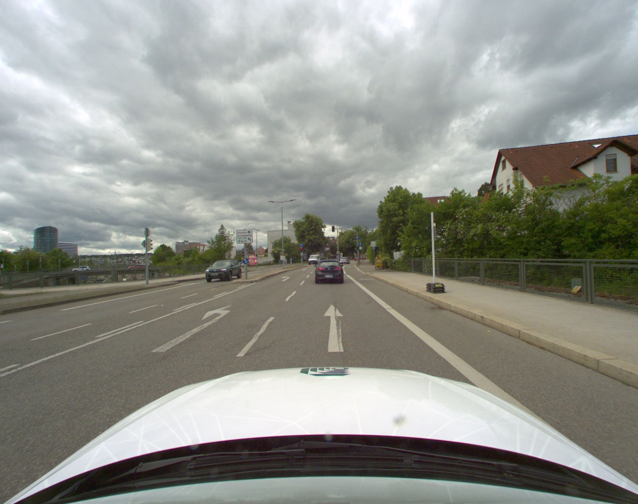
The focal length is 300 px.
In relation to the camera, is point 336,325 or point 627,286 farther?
point 627,286

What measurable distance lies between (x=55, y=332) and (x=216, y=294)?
21.8 feet

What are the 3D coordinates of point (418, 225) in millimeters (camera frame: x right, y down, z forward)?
(8804, -2289, 26192)

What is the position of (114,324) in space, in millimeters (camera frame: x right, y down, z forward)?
(-5251, 1839, 7587)

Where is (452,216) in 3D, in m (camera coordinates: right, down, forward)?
(10.01, -2.65, 22.17)

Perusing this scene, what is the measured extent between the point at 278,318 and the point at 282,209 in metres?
29.5

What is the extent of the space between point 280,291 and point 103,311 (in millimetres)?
6683

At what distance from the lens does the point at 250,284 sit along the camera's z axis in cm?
1798

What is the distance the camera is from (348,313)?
8.27 metres

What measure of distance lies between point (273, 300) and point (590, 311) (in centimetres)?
890

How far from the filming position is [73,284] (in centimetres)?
2212

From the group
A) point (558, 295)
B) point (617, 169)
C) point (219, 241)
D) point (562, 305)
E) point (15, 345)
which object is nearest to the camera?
point (15, 345)

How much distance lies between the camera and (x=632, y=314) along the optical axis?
607 cm

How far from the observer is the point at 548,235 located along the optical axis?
53.8 ft

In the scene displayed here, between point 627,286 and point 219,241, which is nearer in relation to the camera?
point 627,286

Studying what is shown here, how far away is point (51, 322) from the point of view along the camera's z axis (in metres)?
8.25

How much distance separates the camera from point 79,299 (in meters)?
13.6

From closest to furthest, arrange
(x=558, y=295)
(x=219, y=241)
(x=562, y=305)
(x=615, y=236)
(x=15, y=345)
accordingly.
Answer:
1. (x=15, y=345)
2. (x=562, y=305)
3. (x=558, y=295)
4. (x=615, y=236)
5. (x=219, y=241)

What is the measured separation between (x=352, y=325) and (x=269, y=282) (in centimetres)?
1350

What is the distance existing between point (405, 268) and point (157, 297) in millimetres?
17605

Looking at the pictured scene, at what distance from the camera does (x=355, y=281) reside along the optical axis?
19403 millimetres

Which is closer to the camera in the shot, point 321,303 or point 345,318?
point 345,318

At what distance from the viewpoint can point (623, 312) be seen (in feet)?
20.7
